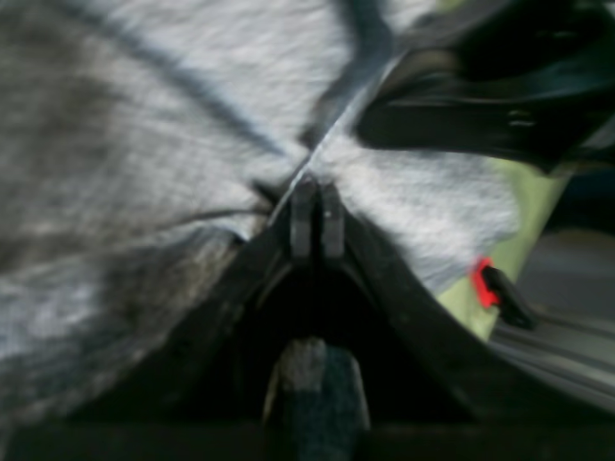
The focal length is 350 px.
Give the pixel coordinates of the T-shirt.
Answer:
[95, 161]

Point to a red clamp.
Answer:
(481,285)

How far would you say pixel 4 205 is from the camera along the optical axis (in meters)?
0.095

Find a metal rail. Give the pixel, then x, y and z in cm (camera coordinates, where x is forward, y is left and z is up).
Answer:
[607,371], at (28.7, -26.0, -12.2)

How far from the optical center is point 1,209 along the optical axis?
94 mm

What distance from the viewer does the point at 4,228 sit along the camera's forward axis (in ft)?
0.312

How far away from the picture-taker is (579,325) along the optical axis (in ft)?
1.012
